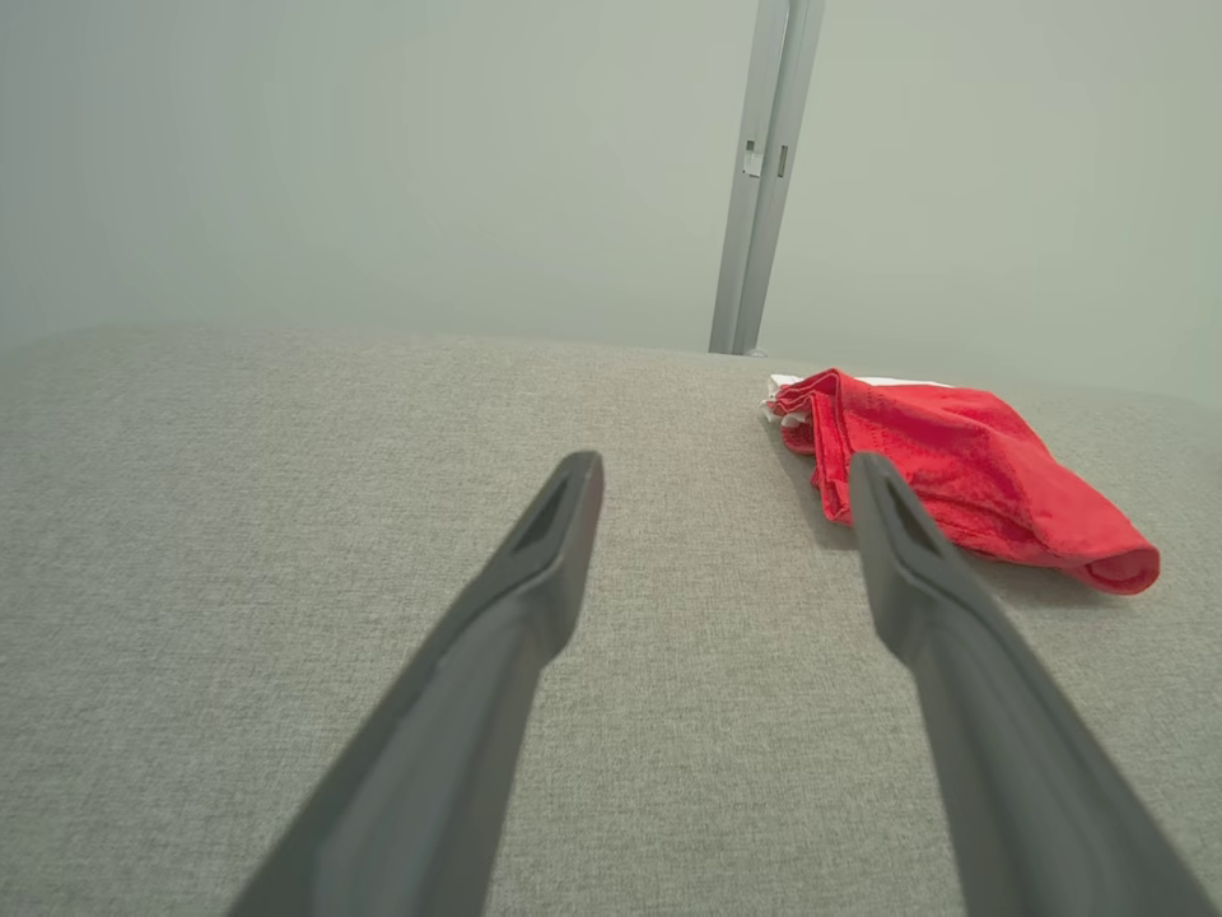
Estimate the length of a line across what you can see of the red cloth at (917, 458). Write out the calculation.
True size ≈ 17.5 cm
Opposite edges: (783, 424), (1117, 509)
Size in the image = √((1117 − 783)² + (509 − 424)²) = 345 px
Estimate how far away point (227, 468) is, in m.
0.295
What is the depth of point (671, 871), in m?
0.185
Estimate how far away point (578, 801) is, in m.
0.196
